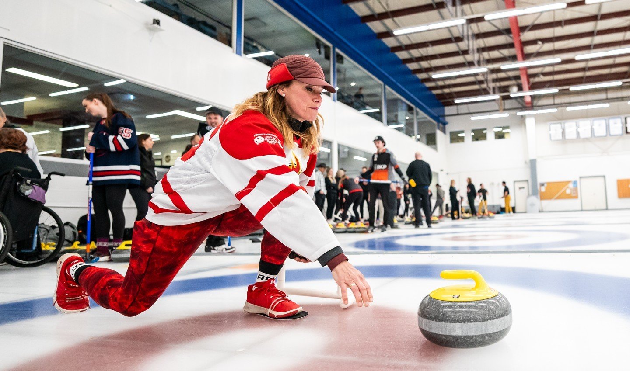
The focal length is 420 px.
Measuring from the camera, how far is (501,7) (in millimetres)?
12734

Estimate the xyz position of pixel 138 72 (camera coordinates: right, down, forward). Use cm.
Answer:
(-256, -163, 608)

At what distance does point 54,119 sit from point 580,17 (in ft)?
49.2

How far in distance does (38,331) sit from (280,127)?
3.49ft

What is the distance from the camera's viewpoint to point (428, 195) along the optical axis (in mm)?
8609

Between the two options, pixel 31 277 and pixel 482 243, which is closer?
pixel 31 277

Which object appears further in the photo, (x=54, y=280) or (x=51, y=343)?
(x=54, y=280)

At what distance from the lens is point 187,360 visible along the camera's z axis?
1073mm

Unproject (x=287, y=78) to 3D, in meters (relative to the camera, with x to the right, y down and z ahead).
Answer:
(-0.09, -0.36, 1.42)

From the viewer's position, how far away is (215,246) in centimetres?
447

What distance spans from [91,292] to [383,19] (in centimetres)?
1254

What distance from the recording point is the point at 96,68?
217 inches

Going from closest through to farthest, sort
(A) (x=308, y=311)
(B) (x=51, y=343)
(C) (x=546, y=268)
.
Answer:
(B) (x=51, y=343) < (A) (x=308, y=311) < (C) (x=546, y=268)

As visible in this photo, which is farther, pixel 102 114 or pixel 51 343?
pixel 102 114

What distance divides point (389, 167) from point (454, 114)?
1710 centimetres

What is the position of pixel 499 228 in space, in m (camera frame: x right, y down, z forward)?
(3.30, 0.76, 7.50)

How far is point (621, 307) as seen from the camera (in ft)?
4.79

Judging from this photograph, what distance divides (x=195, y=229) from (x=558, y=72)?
69.7 feet

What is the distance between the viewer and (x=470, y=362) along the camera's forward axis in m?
0.99

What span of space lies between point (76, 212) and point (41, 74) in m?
1.75

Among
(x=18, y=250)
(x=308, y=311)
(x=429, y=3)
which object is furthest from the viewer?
(x=429, y=3)

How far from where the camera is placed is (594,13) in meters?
13.2

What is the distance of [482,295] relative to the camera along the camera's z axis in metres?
1.09
